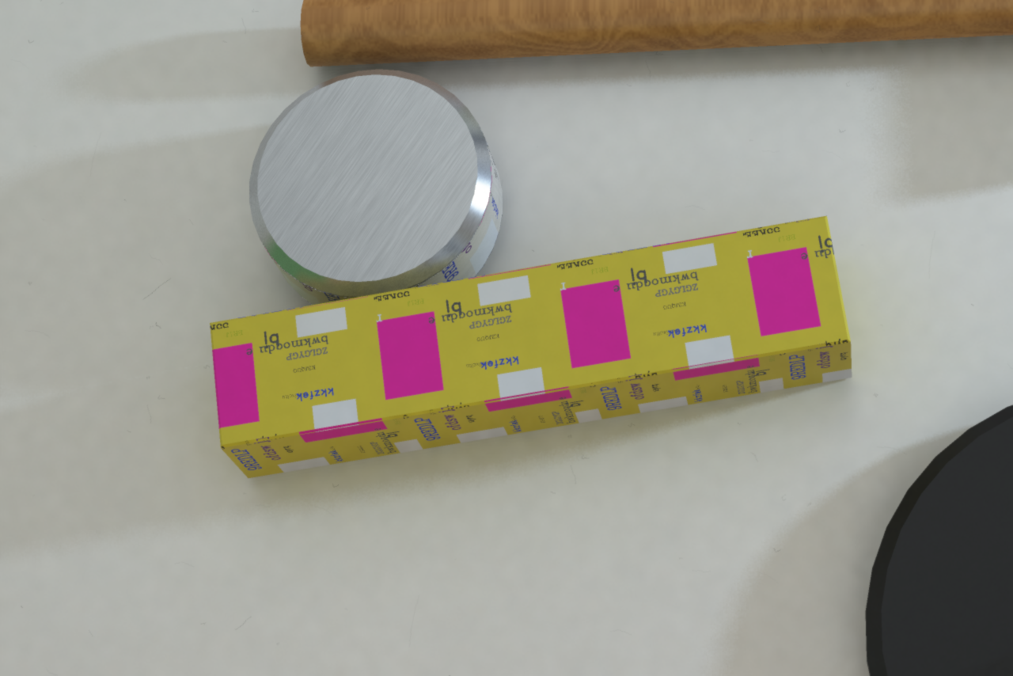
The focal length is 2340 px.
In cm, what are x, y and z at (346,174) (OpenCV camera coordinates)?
(-5.5, -5.6, 80.2)

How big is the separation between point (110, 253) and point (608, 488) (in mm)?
203

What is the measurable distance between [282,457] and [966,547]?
0.749ft

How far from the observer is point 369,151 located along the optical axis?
0.803 m

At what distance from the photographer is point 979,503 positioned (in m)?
0.749

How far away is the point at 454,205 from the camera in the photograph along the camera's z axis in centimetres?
79.2

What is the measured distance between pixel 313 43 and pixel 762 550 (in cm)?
24.2

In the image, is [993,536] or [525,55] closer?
[993,536]

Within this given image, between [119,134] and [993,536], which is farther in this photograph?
[119,134]

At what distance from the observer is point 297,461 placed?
796mm

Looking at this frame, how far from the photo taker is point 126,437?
82.0 centimetres

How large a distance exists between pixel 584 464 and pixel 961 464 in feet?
0.414

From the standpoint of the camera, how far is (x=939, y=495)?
752 mm

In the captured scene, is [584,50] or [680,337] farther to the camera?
[584,50]

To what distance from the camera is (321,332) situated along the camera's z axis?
780mm

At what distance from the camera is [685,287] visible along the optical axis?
767 mm

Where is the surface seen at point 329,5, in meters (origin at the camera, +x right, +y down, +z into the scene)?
(-0.063, -0.119, 0.837)

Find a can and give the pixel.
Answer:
[375,187]
